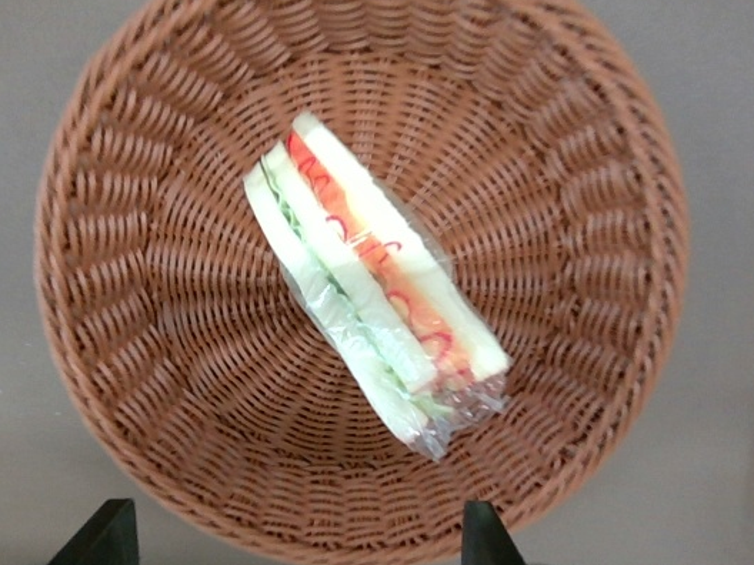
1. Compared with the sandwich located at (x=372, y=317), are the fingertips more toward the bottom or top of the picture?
The fingertips are nearer the bottom of the picture than the sandwich located at (x=372, y=317).
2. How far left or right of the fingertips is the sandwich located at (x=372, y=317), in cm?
2.2 cm right, roughly.
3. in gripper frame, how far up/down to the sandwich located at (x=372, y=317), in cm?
Shift 5.1 cm up.
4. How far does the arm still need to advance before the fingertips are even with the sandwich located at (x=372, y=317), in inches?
Approximately 1.6 in.
